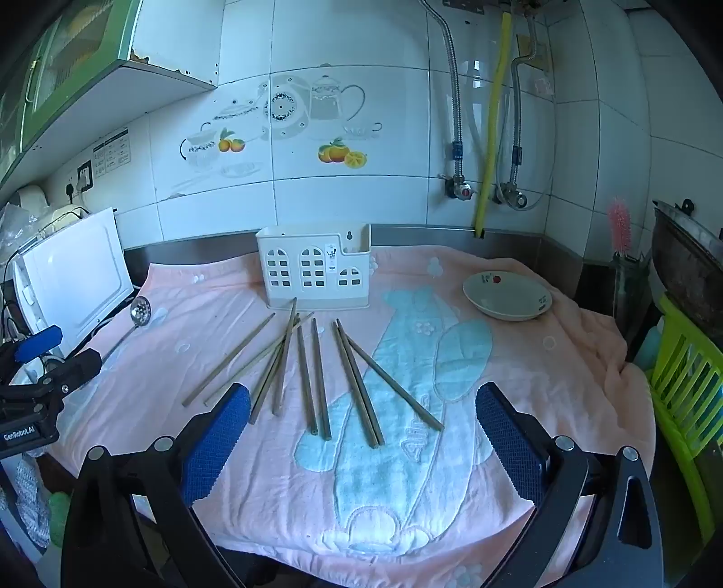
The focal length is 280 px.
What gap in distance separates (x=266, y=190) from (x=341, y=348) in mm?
384

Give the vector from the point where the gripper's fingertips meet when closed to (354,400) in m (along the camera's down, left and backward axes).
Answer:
(0.075, 0.008, -0.194)

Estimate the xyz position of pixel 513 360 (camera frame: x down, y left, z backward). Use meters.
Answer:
(0.079, -0.228, -0.366)

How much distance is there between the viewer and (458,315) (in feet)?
1.588

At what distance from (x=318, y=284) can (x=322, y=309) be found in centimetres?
4.8

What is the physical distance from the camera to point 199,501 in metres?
0.191

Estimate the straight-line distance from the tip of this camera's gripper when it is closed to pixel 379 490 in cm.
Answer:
16.5

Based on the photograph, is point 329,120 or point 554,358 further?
point 329,120

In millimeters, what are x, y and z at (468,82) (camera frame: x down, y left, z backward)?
(-481, -230, -413)

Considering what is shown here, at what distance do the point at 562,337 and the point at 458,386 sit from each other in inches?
8.68

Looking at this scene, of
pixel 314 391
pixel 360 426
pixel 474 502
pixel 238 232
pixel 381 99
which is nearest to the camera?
pixel 474 502

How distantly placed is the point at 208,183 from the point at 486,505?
739mm

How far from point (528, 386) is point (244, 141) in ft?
2.237

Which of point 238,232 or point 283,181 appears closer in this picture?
point 283,181

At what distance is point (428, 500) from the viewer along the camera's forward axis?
0.688 feet

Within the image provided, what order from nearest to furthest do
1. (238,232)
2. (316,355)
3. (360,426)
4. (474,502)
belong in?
1. (474,502)
2. (360,426)
3. (316,355)
4. (238,232)

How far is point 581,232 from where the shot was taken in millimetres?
445

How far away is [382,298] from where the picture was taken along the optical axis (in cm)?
54.1

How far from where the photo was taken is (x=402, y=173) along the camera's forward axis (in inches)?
20.86

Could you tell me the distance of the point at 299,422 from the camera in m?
0.293

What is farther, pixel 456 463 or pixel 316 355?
pixel 316 355

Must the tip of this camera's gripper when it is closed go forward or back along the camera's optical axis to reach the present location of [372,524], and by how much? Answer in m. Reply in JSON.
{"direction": "forward", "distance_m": 0.063}

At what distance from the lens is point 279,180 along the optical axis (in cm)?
53.2

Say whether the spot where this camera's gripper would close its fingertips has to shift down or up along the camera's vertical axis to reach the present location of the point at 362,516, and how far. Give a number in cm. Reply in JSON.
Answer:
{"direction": "down", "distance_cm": 15.1}

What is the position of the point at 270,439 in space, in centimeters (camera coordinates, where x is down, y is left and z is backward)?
(14.5, 9.9, -27.0)

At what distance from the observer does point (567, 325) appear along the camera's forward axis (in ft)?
1.252

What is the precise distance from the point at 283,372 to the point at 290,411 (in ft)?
0.218
